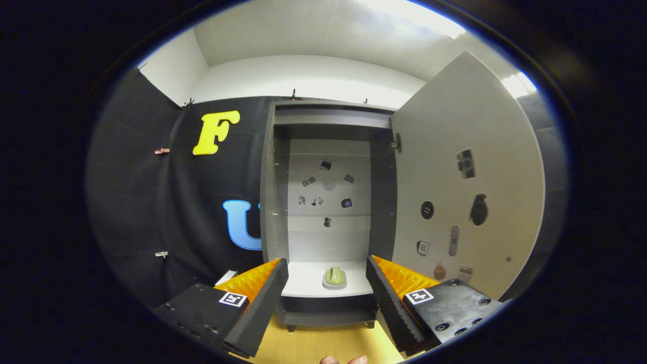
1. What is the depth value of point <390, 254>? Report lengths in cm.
45.6 cm
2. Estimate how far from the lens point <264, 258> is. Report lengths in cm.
36.2 cm
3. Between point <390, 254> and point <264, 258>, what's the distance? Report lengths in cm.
37.2 cm
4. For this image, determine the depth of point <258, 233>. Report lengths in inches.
30.8 in
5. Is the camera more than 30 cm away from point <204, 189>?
Yes
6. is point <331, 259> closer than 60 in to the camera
Yes
